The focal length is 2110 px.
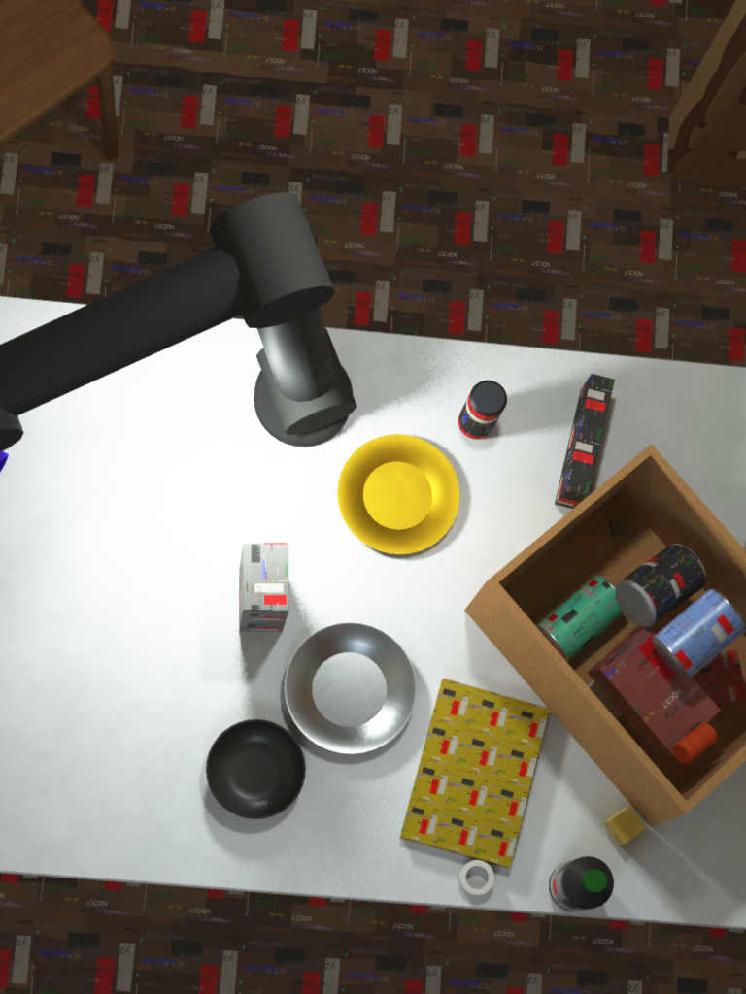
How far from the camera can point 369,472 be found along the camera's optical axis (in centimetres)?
304.7

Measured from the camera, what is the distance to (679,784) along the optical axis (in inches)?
117.62

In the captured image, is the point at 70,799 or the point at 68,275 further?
the point at 68,275

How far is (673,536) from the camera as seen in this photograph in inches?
118.46

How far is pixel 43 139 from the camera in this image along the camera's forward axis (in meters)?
4.09

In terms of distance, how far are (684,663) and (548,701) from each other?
241 mm

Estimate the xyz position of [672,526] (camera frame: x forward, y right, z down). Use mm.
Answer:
(2985, 423, 42)

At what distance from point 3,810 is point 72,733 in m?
0.14

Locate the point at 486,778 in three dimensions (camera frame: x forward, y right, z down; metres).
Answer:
(2.949, 0.158, 0.392)

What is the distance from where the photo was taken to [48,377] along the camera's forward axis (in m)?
2.38

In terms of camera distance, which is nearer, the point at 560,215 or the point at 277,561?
the point at 277,561

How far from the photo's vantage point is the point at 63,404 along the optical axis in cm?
303.4

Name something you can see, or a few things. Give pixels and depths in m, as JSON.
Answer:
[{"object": "can", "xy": [661, 584], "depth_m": 2.853}, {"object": "plate", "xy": [350, 688], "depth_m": 2.975}]

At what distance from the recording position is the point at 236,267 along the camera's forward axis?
7.730 ft

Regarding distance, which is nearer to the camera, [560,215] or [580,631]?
[580,631]

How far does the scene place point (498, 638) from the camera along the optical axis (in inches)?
116.58

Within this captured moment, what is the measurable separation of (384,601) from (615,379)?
48.2 cm

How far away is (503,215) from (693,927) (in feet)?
4.62
